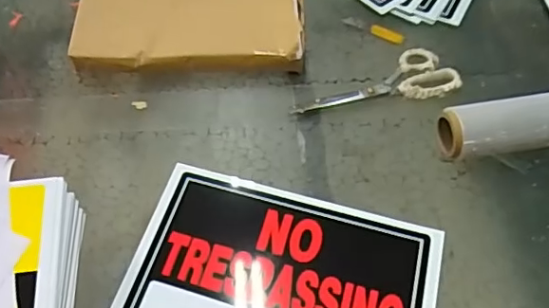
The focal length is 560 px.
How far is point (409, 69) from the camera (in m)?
0.81
